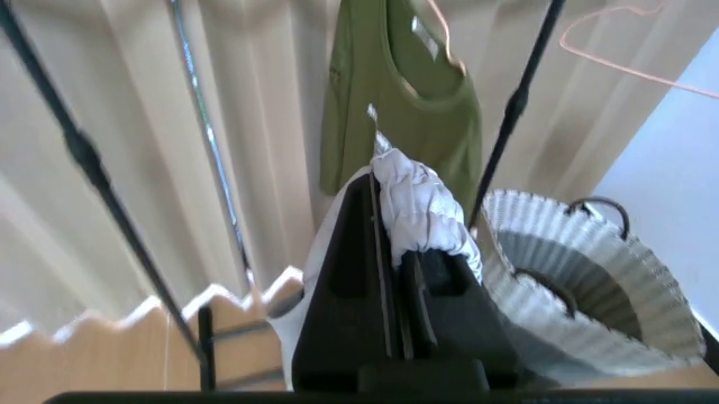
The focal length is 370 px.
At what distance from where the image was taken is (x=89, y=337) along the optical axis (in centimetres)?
115.8

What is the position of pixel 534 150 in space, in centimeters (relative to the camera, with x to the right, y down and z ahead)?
(57.2, -16.0, 116.2)

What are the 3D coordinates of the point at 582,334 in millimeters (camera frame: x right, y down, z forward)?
(498, 294, 791)

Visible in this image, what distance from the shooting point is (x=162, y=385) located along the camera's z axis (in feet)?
3.509

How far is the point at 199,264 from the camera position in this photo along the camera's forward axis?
114.7cm

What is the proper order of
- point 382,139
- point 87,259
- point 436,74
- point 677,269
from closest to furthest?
point 436,74
point 382,139
point 87,259
point 677,269

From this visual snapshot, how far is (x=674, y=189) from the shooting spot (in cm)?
120.6

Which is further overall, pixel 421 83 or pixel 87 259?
pixel 87 259

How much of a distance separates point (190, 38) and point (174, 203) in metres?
0.476

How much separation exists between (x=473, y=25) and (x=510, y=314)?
68.8 centimetres

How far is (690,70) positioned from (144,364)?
184.2 centimetres

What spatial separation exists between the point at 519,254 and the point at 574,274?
16.1 cm

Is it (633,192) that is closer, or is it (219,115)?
(219,115)

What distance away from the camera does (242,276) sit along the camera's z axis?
116.1 centimetres

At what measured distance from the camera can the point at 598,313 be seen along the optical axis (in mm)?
1021

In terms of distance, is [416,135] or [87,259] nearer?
[416,135]

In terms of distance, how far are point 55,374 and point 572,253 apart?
5.152 ft

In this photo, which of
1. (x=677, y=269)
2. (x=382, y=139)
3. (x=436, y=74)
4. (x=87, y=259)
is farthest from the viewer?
(x=677, y=269)

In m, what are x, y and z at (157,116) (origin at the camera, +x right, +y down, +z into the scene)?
(-0.409, -0.177, 0.760)

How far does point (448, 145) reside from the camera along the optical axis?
457mm

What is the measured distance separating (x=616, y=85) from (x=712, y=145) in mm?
354

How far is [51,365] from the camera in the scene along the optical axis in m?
1.100

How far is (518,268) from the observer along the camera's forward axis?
1.181 metres
